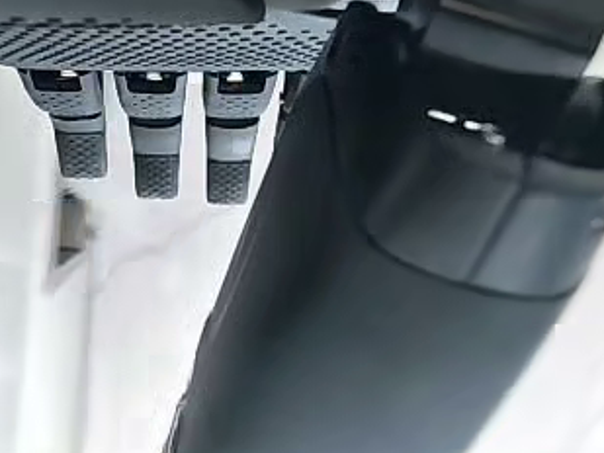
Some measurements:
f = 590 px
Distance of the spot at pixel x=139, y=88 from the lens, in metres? 0.130 m
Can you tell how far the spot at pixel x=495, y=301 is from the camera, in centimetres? 7.1 cm
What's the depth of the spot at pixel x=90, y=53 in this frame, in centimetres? 9.9 cm
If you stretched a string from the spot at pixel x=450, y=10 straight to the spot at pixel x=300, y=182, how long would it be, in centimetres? 2.5 cm
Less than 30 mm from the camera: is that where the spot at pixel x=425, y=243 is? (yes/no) No
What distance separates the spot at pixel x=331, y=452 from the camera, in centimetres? 8.2 cm
